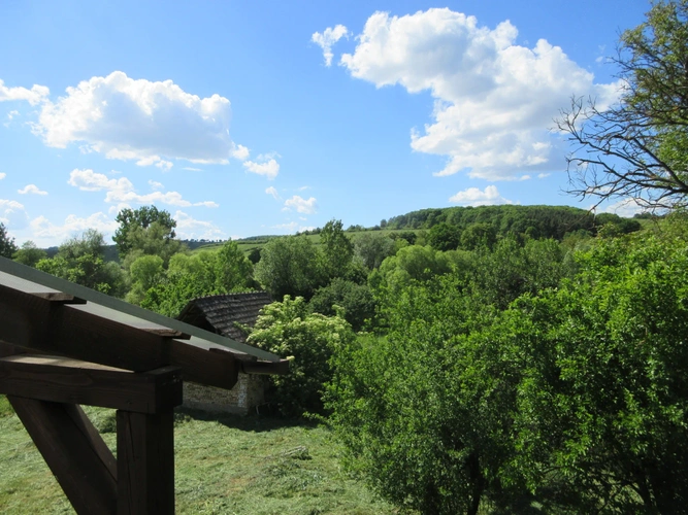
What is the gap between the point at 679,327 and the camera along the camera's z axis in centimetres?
572

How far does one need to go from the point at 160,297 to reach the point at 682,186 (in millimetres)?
23841

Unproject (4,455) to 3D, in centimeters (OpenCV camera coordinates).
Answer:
(-1007, 589, 1377)

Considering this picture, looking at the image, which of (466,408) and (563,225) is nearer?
(466,408)

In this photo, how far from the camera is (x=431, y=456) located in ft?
22.0

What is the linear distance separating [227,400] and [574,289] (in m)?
13.9

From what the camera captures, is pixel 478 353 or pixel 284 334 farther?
pixel 284 334

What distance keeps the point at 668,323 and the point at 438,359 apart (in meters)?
3.31

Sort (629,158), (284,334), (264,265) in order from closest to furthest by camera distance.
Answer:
(629,158) < (284,334) < (264,265)

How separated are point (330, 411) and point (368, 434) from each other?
994 centimetres

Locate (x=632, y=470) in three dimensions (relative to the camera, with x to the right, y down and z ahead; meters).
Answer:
(3.90, 2.88, 6.27)

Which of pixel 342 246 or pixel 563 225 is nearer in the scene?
pixel 563 225

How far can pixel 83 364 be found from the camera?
2.24 meters

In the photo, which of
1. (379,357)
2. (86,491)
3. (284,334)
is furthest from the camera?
(284,334)

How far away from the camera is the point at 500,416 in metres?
7.12

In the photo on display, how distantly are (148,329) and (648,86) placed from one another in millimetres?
12450

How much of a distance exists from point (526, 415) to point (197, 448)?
1070 centimetres

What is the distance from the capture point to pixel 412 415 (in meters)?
7.02

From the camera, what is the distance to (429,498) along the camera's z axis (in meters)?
7.23

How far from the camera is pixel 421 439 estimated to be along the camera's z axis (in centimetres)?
676

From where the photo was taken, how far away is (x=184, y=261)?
50125mm

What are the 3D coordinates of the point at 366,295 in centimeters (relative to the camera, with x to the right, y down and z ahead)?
(171, 283, 3491)

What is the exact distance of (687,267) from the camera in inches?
244
